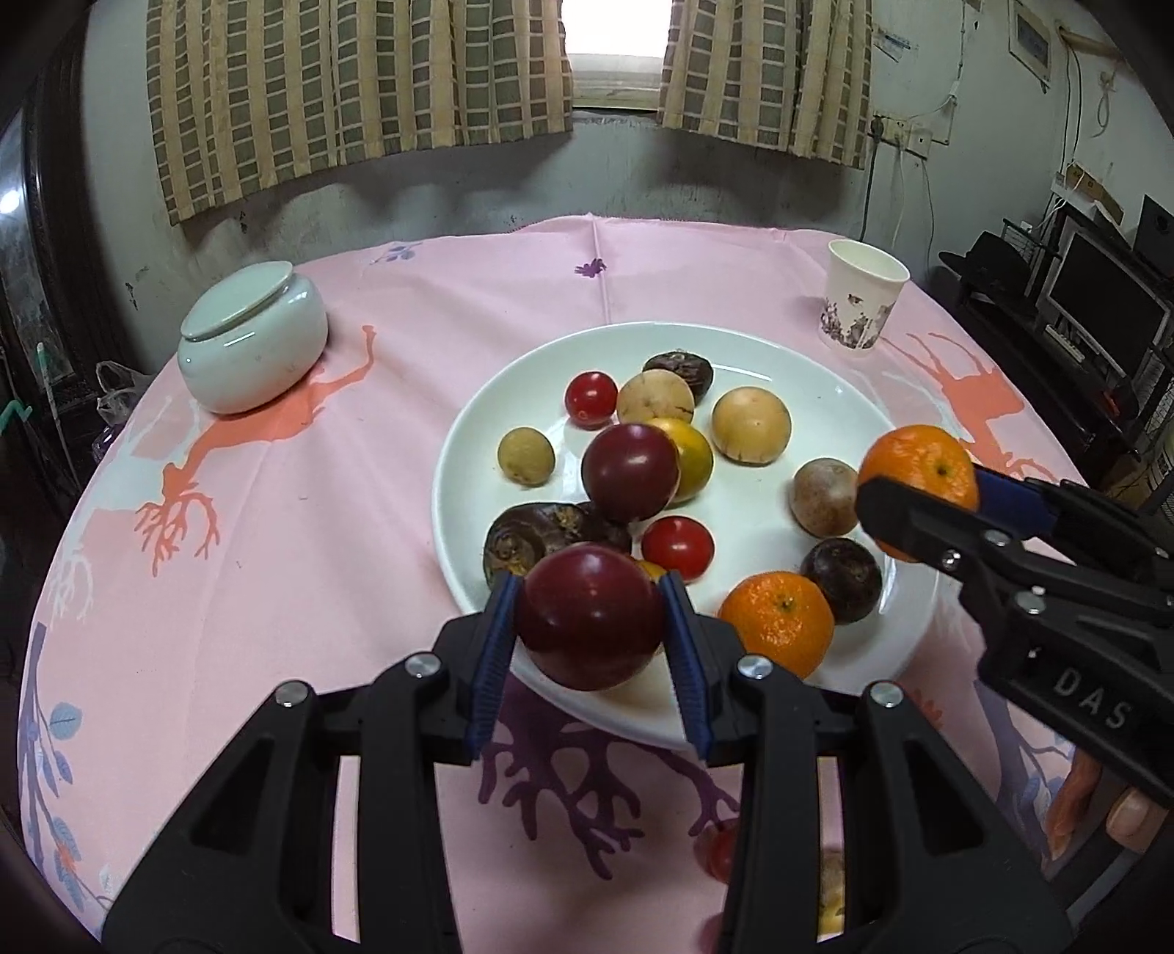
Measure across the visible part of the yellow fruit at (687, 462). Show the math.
Actual size ≈ 3.7 cm
Edges: (674, 418), (697, 494)
Size in pixels = √((697 − 674)² + (494 − 418)²) = 79 px
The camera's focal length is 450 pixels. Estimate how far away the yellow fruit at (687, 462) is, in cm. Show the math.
Distance = focal length × actual size ÷ size in pixels = 450 × 3.7 ÷ 79 = 21.1 cm
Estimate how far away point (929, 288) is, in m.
0.98
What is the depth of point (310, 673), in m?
0.16
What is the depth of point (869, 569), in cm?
16.8
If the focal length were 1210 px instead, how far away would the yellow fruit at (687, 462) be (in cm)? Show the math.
Distance = focal length × actual size ÷ size in pixels = 1210 × 3.7 ÷ 79 = 56.7 cm
